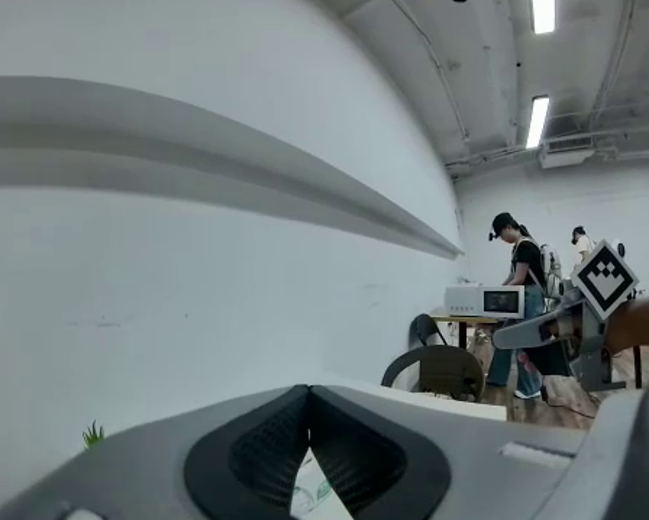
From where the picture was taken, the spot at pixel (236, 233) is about 0.594m away.
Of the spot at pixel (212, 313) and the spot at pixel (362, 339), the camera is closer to the spot at pixel (212, 313).
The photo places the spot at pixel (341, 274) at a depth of 0.950m.
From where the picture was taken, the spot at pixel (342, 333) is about 0.905m away.
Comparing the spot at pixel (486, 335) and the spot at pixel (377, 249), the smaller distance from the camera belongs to the spot at pixel (377, 249).
